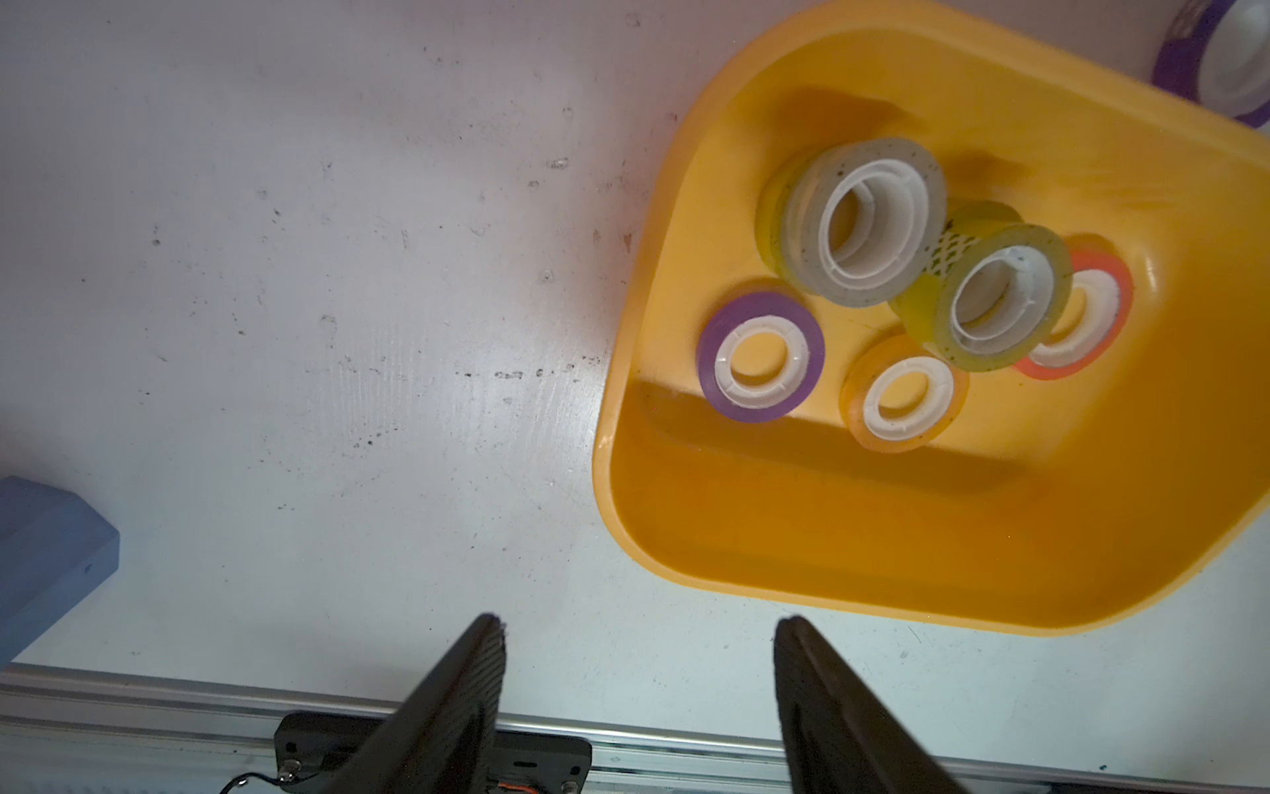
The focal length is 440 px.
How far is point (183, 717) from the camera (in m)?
0.273
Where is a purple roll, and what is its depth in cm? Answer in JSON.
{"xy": [761, 312], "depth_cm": 17.7}
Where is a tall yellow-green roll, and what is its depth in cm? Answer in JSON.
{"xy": [981, 307], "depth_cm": 16.3}
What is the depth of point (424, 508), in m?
0.220
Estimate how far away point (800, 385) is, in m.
0.191
